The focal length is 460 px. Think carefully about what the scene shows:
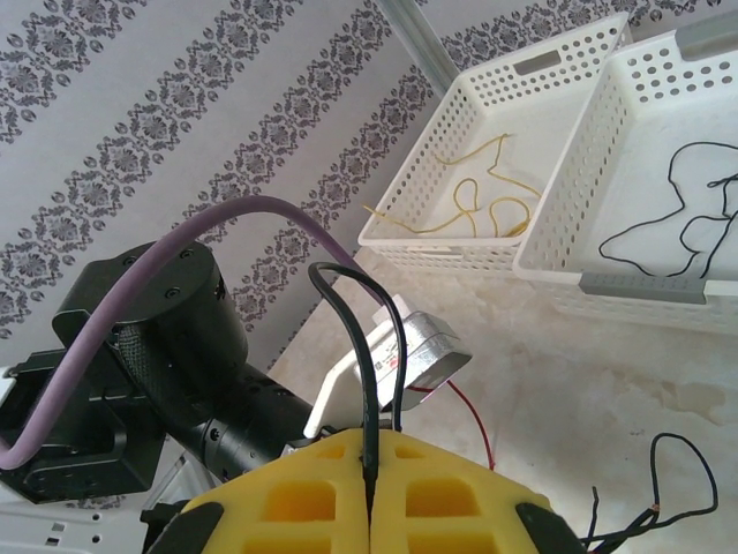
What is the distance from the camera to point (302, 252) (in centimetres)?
77.0

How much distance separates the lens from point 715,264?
363mm

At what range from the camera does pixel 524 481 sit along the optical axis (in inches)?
14.33

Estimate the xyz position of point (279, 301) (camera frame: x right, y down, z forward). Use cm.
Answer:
(-15.1, 3.3, 76.4)

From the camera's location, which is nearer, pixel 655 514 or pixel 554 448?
pixel 655 514

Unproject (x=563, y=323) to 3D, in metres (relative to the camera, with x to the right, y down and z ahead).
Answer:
(0.183, 0.039, 0.426)

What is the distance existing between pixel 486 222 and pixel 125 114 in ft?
1.612

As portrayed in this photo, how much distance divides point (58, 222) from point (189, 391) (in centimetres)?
50.2

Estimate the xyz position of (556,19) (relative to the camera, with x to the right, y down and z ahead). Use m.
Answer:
(0.259, -0.363, 0.620)

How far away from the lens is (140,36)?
0.581m

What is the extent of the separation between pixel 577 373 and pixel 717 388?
99 millimetres

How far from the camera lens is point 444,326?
0.205 meters

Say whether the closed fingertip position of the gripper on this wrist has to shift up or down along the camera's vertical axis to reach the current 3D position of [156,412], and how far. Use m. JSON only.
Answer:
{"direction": "down", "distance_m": 0.032}

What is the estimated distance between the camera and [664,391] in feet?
1.104

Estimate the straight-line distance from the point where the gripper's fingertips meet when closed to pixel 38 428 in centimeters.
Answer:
13.2

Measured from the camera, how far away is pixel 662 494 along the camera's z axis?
30.2 centimetres

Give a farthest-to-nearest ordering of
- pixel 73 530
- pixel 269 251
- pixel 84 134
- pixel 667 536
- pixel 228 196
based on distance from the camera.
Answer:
1. pixel 269 251
2. pixel 228 196
3. pixel 84 134
4. pixel 73 530
5. pixel 667 536

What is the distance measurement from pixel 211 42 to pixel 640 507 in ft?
2.336

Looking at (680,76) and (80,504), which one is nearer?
(80,504)

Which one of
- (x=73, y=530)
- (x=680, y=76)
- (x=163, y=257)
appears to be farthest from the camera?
(x=680, y=76)

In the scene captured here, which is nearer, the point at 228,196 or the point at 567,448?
the point at 567,448

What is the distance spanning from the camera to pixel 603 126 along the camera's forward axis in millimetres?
472

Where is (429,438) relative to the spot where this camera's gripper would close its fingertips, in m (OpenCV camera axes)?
(0.059, 0.119, 0.354)

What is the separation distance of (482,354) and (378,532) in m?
0.425

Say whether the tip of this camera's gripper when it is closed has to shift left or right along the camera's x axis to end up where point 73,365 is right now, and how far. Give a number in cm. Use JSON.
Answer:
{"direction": "left", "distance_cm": 9.8}

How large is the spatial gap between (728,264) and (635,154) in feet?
0.575

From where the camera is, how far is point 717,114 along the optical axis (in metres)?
0.443
